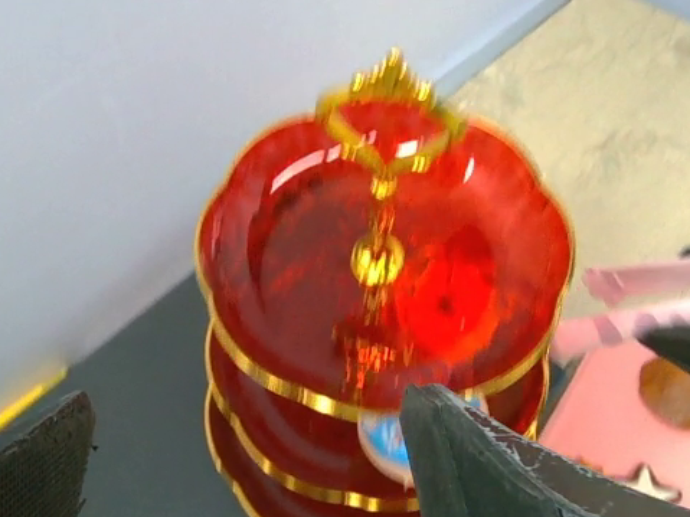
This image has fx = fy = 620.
- 3D dist the point at <543, 304> to the point at <584, 235>: 38.5 centimetres
- viewer distance to the point at <68, 222>: 47.6 centimetres
- the point at <180, 196> observed depth: 54.9 centimetres
